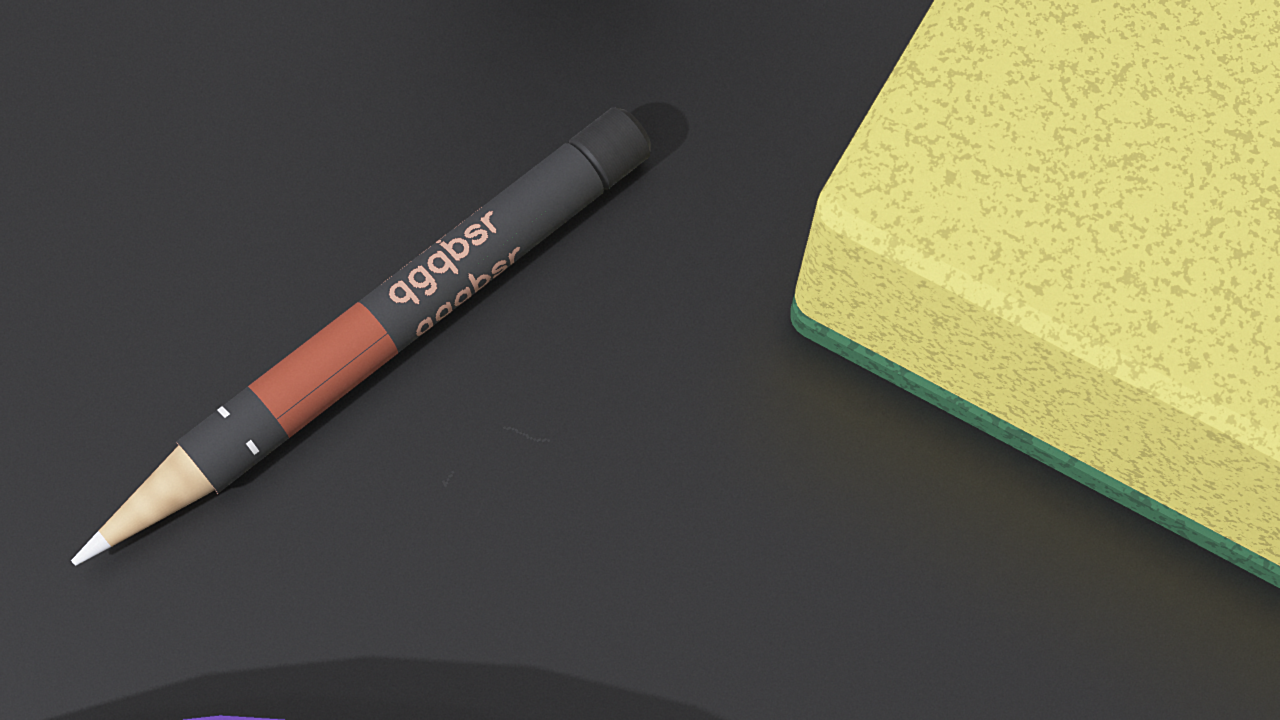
The distance of the spot at column 828, row 168 from the pen @ column 382, row 324 is about 7 cm.
In this image, the depth of the pen @ column 382, row 324 is roughly 24 cm.
The camera is separated from the spot at column 846, row 322 by 24 cm.
The Euclidean distance from the spot at column 955, row 220 to the spot at column 846, row 322 measures 3 cm.
Looking through the camera, the spot at column 955, row 220 is about 22 cm away.
As far as I can tell, the spot at column 987, row 533 is 24 cm from the camera.
The range from the camera to the spot at column 828, row 168 is 26 cm.
